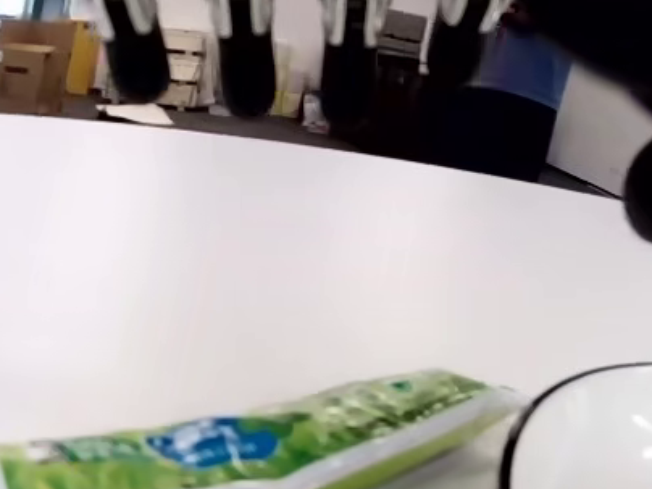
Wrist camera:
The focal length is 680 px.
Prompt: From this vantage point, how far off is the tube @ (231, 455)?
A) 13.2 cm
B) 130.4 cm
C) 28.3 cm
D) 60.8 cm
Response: A) 13.2 cm

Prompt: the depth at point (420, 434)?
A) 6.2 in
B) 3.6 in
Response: A) 6.2 in

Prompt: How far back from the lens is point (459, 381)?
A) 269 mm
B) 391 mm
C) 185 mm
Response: C) 185 mm

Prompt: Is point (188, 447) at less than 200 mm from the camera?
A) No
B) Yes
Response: B) Yes

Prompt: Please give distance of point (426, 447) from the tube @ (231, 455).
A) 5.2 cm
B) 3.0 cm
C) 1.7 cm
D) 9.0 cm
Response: A) 5.2 cm

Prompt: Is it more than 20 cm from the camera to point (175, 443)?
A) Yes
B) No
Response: B) No

